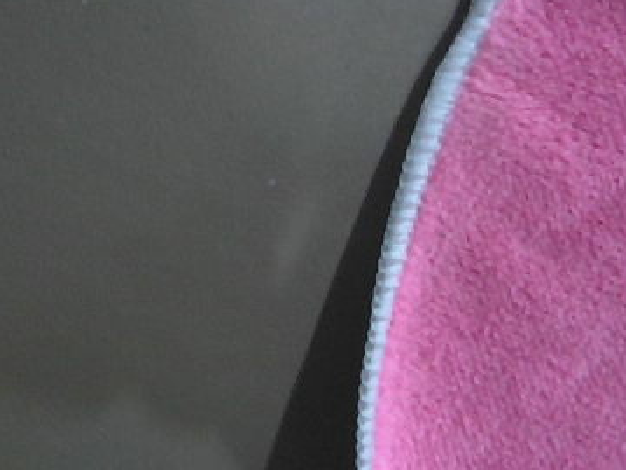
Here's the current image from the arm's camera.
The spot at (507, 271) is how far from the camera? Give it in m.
0.181
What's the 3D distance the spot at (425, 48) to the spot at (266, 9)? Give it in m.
0.035
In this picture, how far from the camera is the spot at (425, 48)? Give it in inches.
6.8
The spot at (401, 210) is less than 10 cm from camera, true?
No
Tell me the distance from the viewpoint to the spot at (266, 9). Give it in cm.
17.0
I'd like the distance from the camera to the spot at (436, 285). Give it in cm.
18.1
